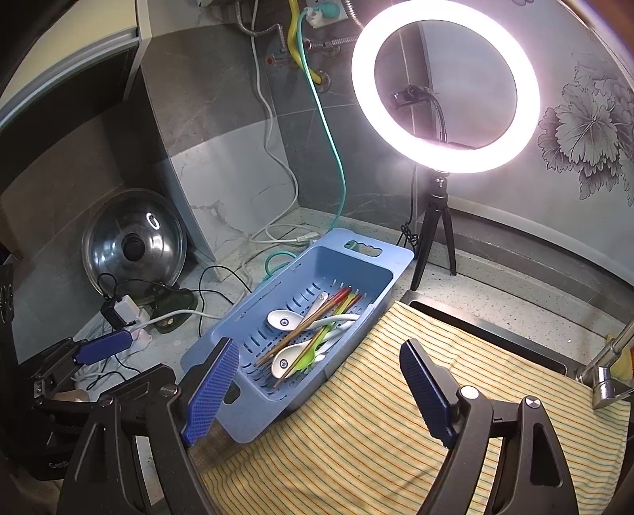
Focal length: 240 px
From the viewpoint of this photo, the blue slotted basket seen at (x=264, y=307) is 41.1 cm away.
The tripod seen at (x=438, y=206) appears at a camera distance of 34.9 cm.
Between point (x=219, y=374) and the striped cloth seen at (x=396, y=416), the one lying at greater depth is the striped cloth seen at (x=396, y=416).
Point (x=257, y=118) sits 49.5 cm from the camera.
